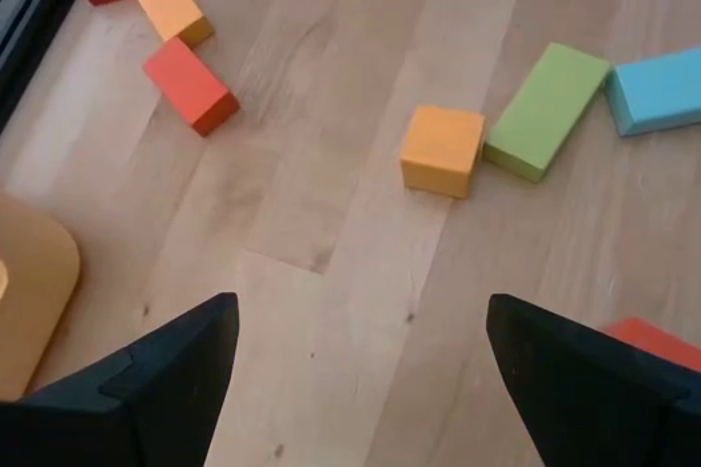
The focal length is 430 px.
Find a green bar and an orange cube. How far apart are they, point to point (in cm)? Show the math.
Green bar: pixel (548, 110), depth ≈ 19.2 cm
Orange cube: pixel (442, 151), depth ≈ 18.4 cm
Difference in the image plane ≈ 5.4 cm
Depth difference = 19.2 - 18.4 = 0.8 cm
Distance = sqrt(difference in the image plane^2 + depth difference^2) = sqrt(5.4^2 + 0.8^2) = 5.5 cm
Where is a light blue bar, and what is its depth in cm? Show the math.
Pixel: (680, 87)
Edge pixels: (673, 54), (687, 124)
Span in the image = sqrt((687 - 673)^2 + (124 - 54)^2) = 71 px
Real span ≈ 3.1 cm
Distance = focal length * real span / span in the image = 430 * 3.1 / 71 = 18.8 cm
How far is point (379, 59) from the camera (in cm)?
23.8
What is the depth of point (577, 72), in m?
0.194
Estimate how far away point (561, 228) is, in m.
0.191
